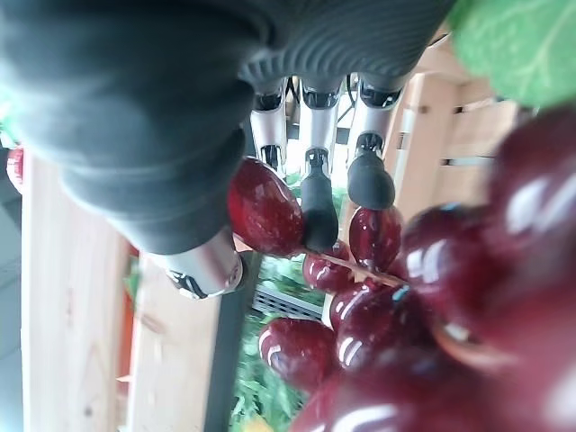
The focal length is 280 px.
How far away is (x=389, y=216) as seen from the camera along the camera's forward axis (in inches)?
4.91

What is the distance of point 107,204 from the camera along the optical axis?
0.195 feet

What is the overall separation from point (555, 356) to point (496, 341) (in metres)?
0.01

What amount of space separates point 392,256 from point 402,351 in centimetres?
5.0

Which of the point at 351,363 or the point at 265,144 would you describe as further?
the point at 265,144

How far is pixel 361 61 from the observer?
0.08 m

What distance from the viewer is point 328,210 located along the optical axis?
0.14 m

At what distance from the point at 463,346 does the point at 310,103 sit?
12.5 cm

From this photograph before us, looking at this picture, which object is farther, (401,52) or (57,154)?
(401,52)

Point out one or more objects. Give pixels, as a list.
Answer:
- glossy berries [387, 333]

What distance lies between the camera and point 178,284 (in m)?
0.09

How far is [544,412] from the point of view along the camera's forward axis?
2.04 inches

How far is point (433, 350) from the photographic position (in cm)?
7.4

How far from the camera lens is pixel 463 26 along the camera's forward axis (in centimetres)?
6.8

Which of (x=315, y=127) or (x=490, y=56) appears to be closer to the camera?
(x=490, y=56)

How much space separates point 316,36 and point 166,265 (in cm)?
7.1

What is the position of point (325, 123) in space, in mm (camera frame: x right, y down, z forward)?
(27, -57, 152)

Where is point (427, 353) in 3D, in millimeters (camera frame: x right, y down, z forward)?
(40, 32, 74)
